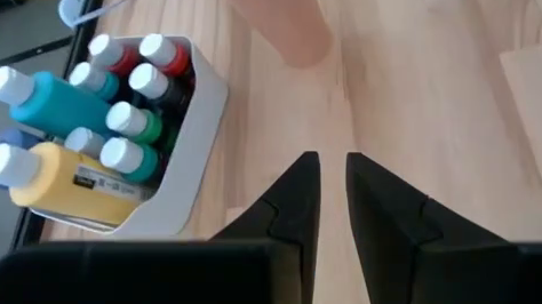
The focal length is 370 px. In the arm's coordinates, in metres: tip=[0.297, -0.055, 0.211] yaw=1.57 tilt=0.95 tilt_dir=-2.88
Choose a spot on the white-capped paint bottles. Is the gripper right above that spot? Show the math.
White-capped paint bottles: at (77, 130)
Going straight down, the gripper lands at: (411, 272)
Error right in the picture ≈ -0.265 m
Error up in the picture ≈ 0.118 m
Picture right, in the arm's axes = (cos(yaw), sin(yaw)) = (cos(1.57), sin(1.57)) = (0.001, 1.000)
Picture up, in the arm's axes = (-sin(yaw), cos(yaw)) = (-1.000, 0.001)
Move = error right × picture right + error up × picture up = -0.265 × (0.001, 1.000) + 0.118 × (-1.000, 0.001) = (-0.118, -0.265) m
Goal = tip + move = (0.297, -0.055) + (-0.118, -0.265) = (0.179, -0.320) m
Distance to move = √((-0.118)² + (-0.265)²) = 0.290 m
Lined up (within 0.02 m)? 0.290 ≥ 0.02, so no
